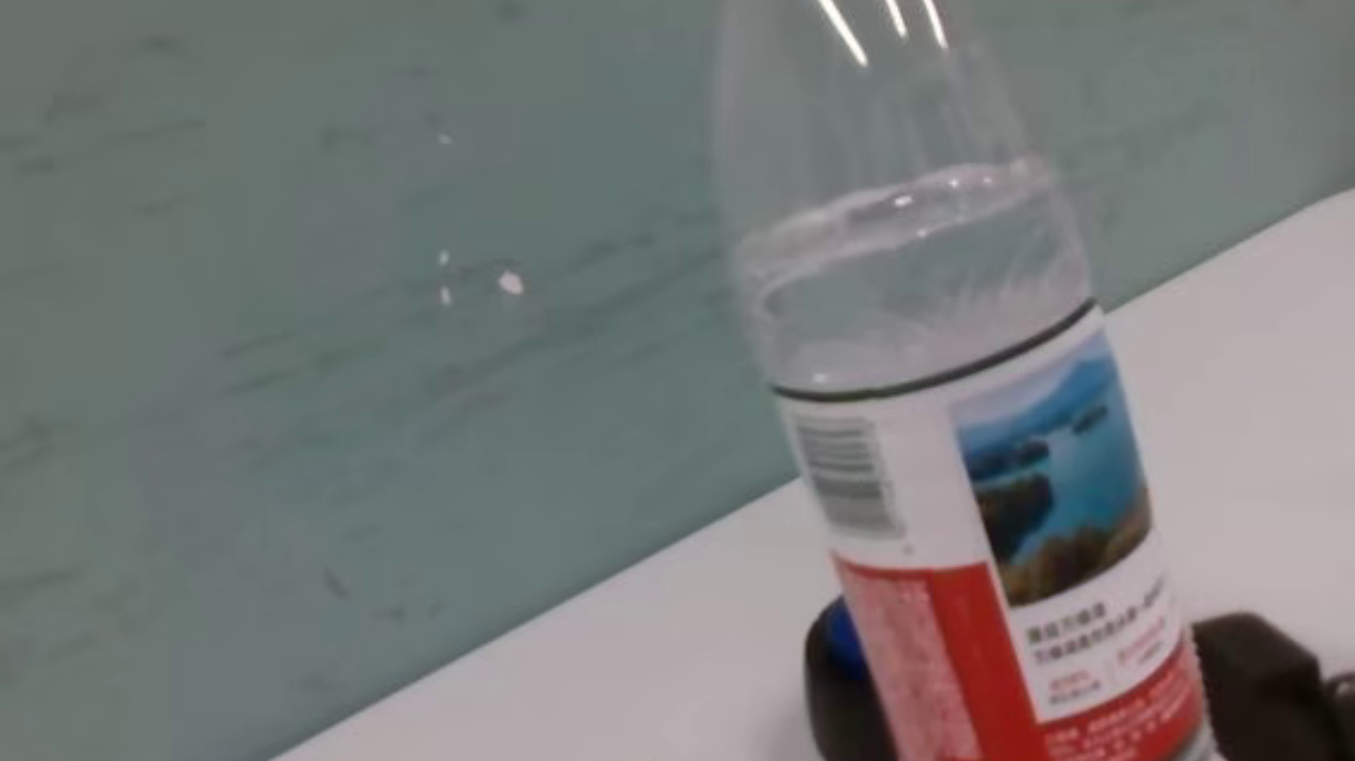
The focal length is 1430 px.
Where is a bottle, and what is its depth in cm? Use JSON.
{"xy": [910, 271], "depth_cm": 25.2}
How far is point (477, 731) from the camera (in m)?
0.486
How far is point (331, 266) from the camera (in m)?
0.511
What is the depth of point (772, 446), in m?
0.606
